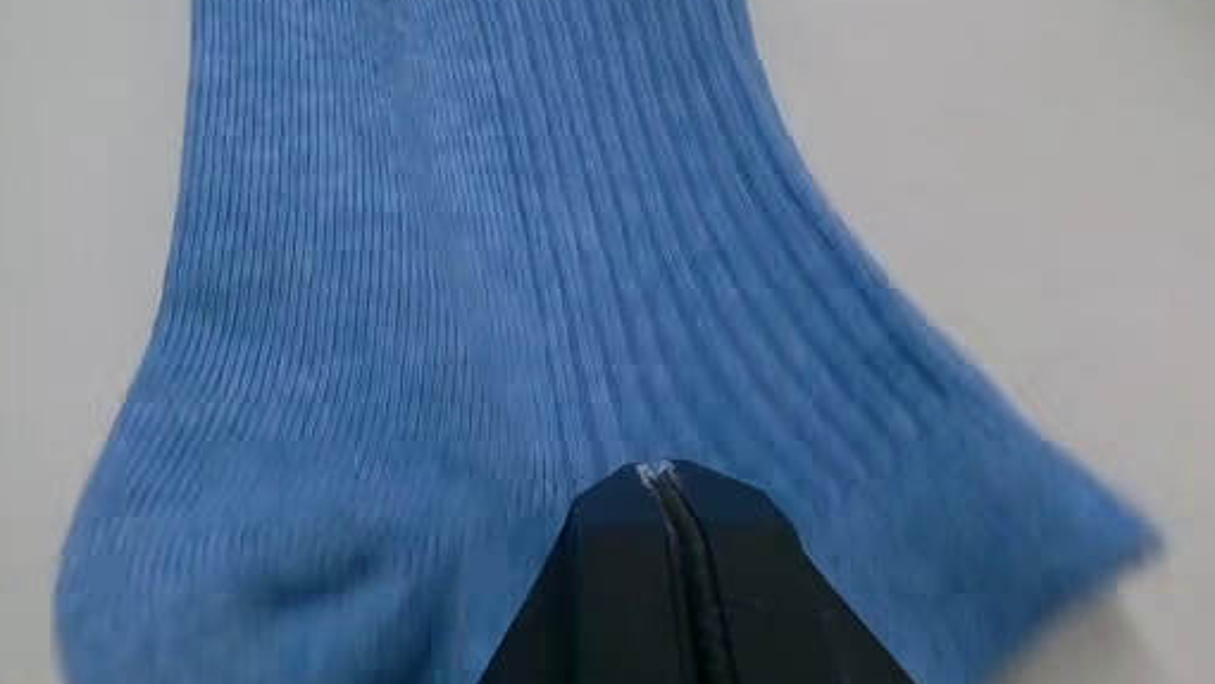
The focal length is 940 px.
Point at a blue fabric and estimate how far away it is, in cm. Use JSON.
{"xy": [513, 246], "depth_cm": 11.5}
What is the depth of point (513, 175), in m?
0.121
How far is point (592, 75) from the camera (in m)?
0.129
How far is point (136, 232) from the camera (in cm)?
11.4
